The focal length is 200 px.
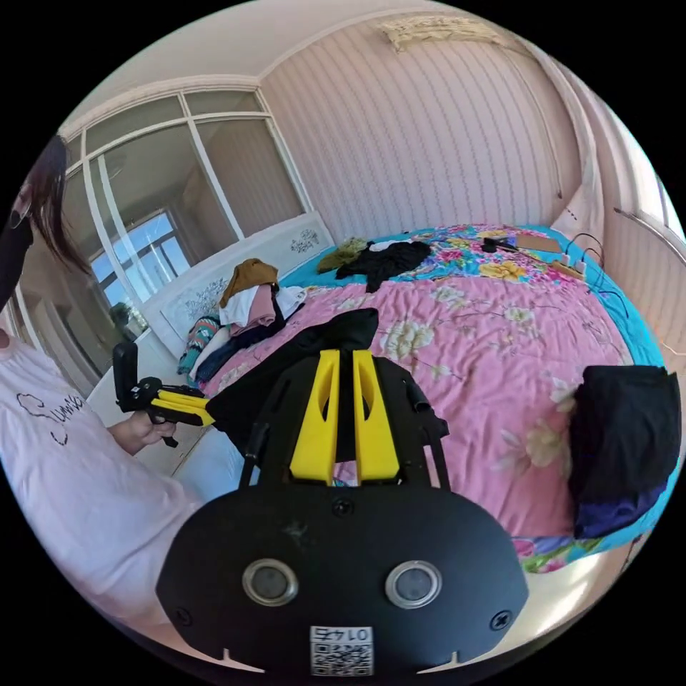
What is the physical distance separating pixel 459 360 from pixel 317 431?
0.410m

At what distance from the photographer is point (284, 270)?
1.483 m

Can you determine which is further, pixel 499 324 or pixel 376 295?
pixel 376 295

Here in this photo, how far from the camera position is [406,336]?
512mm

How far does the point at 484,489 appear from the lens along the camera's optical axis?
7.93 inches

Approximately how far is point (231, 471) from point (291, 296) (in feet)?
2.215

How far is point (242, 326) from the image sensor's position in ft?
2.233

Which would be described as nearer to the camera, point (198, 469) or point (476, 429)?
point (476, 429)

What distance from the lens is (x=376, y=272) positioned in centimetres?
89.9

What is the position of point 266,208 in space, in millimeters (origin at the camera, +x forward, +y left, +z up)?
(1877, 919, 1638)

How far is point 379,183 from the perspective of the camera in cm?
132.4

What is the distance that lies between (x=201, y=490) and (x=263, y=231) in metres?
1.594

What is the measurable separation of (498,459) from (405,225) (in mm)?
1789

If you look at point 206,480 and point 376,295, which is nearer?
point 206,480

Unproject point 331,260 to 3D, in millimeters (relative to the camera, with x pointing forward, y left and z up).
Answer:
(1311, 95, 621)

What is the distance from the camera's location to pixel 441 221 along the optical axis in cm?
131.6

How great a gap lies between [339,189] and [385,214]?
0.494 m

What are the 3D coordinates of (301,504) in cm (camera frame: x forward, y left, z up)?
(4.4, 1.2, -4.2)

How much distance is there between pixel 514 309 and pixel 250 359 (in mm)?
884

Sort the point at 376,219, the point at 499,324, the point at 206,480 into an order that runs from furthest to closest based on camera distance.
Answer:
the point at 376,219 > the point at 499,324 > the point at 206,480

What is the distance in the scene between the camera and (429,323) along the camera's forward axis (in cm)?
51.9

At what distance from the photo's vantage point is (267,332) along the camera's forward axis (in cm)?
76.8

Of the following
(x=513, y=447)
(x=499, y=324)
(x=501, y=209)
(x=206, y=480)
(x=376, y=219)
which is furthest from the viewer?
(x=376, y=219)
